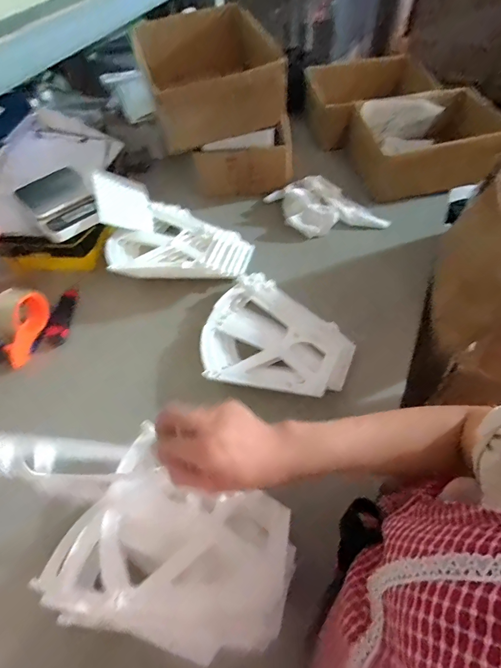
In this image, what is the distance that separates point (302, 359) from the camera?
61.4 centimetres

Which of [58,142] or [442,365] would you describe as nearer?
[442,365]

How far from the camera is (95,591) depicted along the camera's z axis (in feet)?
1.433

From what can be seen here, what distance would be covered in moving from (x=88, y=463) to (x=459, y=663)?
0.306 metres

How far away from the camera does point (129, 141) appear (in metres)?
1.061

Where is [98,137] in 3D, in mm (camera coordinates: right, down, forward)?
(-393, -510, 925)

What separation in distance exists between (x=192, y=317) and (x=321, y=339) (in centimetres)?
34.2

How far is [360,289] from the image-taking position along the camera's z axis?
28.87 inches

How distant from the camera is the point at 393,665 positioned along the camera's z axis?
234 millimetres

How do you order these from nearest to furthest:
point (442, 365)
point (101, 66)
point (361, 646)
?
point (361, 646) < point (442, 365) < point (101, 66)

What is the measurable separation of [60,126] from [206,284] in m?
0.559

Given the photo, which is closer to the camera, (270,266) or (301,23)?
(270,266)

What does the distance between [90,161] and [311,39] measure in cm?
182.5

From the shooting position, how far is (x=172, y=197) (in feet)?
3.649

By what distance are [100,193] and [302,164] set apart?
0.736 metres

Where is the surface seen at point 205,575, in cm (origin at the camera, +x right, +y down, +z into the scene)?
(-5.5, 29.6, 43.7)

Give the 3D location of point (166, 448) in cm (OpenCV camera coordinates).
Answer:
(-8.1, 11.1, 34.5)

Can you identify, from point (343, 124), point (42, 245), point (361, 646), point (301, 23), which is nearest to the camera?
point (361, 646)

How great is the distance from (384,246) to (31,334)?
0.782m

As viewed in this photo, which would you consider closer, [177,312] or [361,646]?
[361,646]

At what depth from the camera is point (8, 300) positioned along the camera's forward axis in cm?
69.6

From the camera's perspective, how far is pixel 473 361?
1.974 ft

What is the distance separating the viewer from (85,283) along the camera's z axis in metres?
0.795
